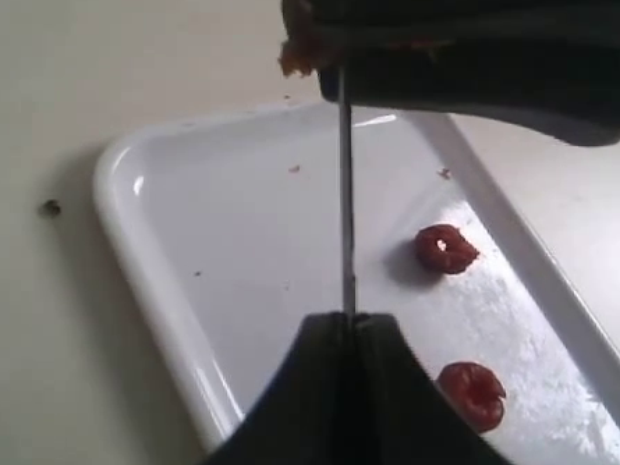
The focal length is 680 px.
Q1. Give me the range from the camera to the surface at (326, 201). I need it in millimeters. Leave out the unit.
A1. 298

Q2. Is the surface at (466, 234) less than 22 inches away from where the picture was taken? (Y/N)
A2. Y

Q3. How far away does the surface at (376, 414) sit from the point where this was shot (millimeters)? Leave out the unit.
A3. 85

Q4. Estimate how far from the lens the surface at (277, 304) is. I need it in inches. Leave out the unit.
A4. 10.4

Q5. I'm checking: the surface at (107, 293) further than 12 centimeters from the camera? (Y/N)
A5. Y

